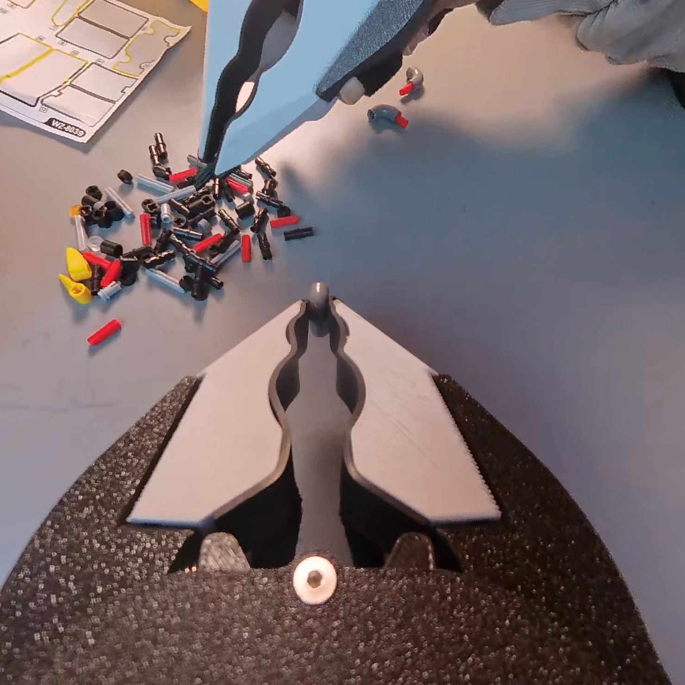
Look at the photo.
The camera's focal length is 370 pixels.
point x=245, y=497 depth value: 6.6 cm
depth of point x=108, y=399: 16.5 cm
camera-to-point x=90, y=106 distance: 22.7 cm
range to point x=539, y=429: 17.9 cm
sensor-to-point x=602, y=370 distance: 19.4 cm
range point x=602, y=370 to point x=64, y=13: 41.3 cm
